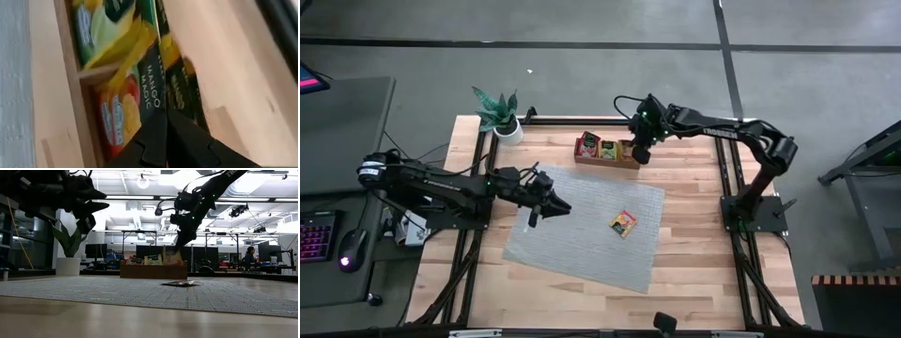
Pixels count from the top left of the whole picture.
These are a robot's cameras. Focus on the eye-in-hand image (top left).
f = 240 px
<question>Compare the depth of the point at [254, 30] and the point at [153, 7]. Which is farther?</question>
<answer>The farther one is the point at [254, 30].</answer>
<question>distance from camera to the yellow-green sachet @ [104, 12]?</question>
<answer>It's about 0.163m away.</answer>
<question>The yellow-green sachet @ [104, 12] and the point at [29, 146]: distance?</question>
<answer>Approximately 0.129m.</answer>
<question>Which is closest to the camera between the point at [29, 146] and the point at [170, 111]?</question>
<answer>The point at [170, 111] is closest.</answer>
<question>Estimate how far from the lens the point at [76, 1] is.</question>
<answer>Somewhere near 0.185m.</answer>
<question>Say the depth of the point at [0, 20].</question>
<answer>Depth: 0.222m.</answer>
<question>Less than 0.3m from the camera: is that where the point at [47, 137] is?</question>
<answer>yes</answer>
